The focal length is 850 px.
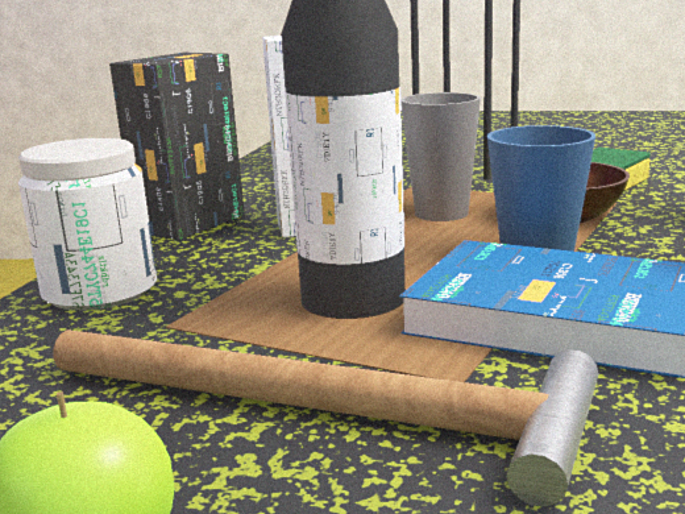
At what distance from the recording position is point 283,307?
0.605m

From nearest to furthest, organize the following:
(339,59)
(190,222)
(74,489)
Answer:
(74,489), (339,59), (190,222)

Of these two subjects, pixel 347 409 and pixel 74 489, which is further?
pixel 347 409

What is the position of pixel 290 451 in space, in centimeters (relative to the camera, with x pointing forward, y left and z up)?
(42.4, 2.6, -9.8)

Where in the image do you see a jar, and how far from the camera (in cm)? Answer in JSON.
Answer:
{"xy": [87, 223], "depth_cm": 59.8}

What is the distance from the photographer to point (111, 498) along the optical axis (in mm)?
311

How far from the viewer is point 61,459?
312mm

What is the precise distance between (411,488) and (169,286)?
33.1 centimetres

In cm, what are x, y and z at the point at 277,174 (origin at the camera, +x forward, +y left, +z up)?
(75.0, 5.7, 7.2)

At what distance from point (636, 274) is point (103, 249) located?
14.52 inches

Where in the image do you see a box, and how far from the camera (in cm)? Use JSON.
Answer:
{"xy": [182, 139], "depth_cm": 76.0}

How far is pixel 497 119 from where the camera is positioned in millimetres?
1280

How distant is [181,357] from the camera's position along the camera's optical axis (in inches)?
19.00

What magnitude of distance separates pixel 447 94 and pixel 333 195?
0.974 feet

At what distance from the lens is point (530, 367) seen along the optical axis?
0.497 metres

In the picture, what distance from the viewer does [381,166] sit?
0.552m

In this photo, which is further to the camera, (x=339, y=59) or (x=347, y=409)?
(x=339, y=59)

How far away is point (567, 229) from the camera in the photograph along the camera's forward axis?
0.646 meters

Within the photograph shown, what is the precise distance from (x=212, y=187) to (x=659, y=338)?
0.459 metres

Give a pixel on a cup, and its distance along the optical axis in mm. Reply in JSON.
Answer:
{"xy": [540, 183], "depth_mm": 626}
